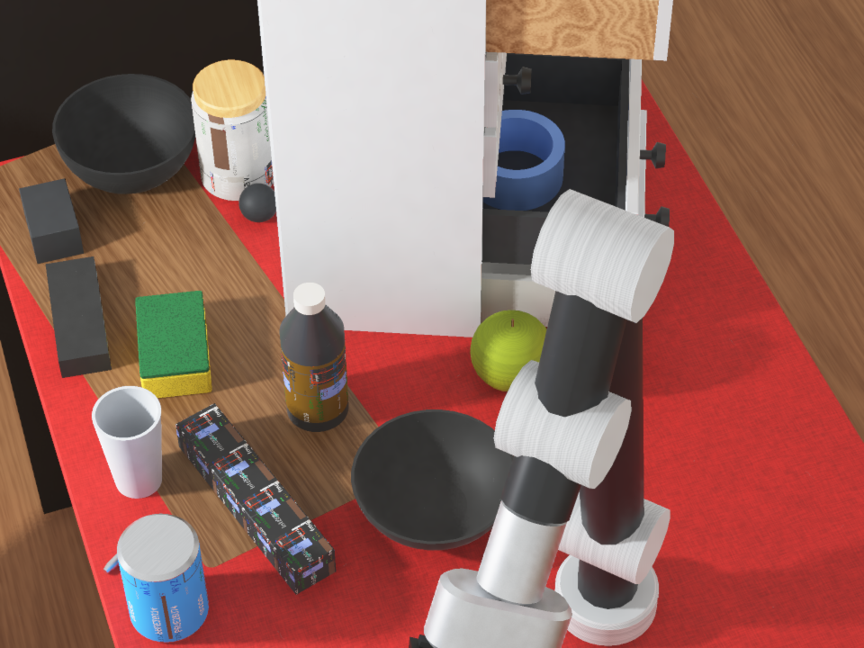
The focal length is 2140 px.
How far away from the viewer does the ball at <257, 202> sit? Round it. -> The depth of the ball at <257, 202> is 2.3m.
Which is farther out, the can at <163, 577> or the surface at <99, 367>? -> As for the can at <163, 577> and the surface at <99, 367>, the farther away is the surface at <99, 367>.
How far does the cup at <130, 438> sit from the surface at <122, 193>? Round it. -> The surface at <122, 193> and the cup at <130, 438> are 0.4m apart.
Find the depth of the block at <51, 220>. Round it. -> The block at <51, 220> is at a depth of 2.3m.
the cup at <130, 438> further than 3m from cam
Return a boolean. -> false
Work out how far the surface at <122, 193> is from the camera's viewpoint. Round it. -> The camera's distance to the surface at <122, 193> comes out to 2.3m.
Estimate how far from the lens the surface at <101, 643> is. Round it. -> The range from the camera to the surface at <101, 643> is 3.0m.
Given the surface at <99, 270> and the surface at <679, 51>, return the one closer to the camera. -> Of the surface at <99, 270> and the surface at <679, 51>, nearest the camera position is the surface at <99, 270>.
